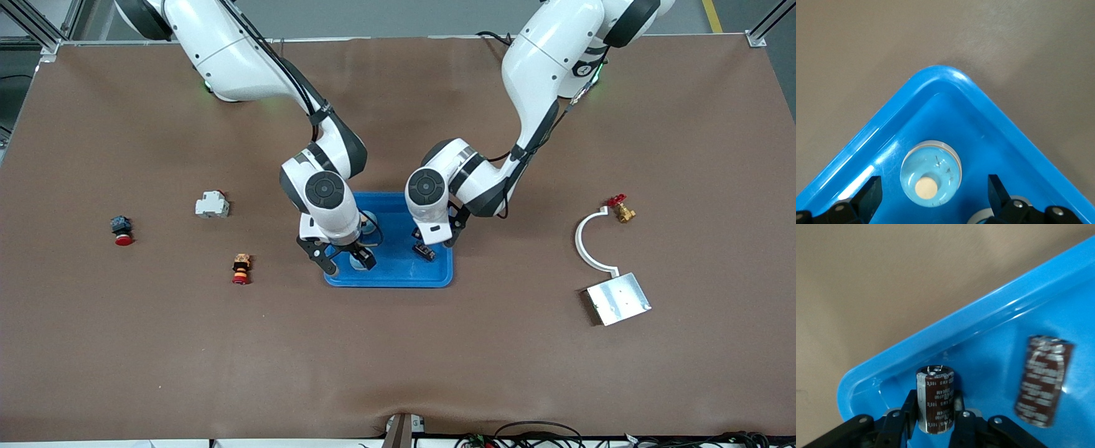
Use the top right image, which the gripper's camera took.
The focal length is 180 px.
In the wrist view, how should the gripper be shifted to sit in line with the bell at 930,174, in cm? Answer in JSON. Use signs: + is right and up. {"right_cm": -0.3, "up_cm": 0.6}
